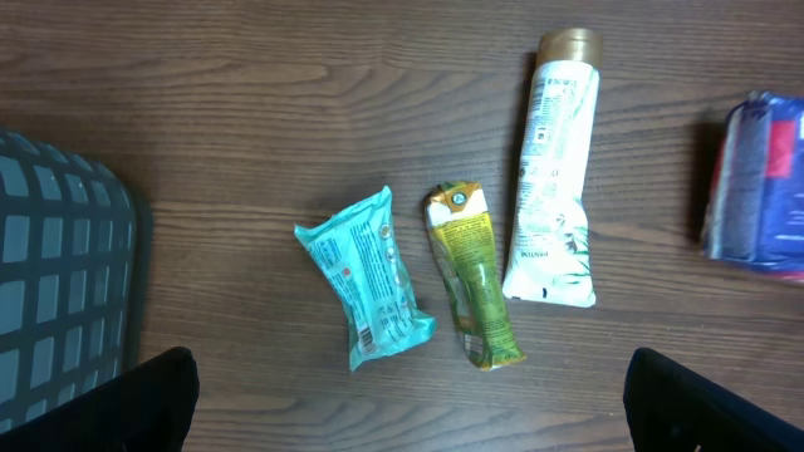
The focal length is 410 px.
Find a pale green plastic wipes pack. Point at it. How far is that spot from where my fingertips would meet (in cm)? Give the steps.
Where the fingertips would meet: pixel (399, 372), depth ≈ 9.5 cm
Pale green plastic wipes pack: pixel (349, 245), depth ≈ 31.6 cm
Ahead = object depth - fingertip depth = 31.6 - 9.5 = 22.1 cm
Right of the fingertips ≈ -4.1 cm
Down from the fingertips ≈ -2.0 cm
Total distance = √(ahead² + right² + down²) = √(22.1² + (-4.1)² + (-2.0)²) = 22.6 cm
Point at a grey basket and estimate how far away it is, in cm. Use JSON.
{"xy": [68, 207], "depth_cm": 24.1}
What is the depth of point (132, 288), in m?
0.328
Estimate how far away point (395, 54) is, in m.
0.348
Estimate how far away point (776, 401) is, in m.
0.340
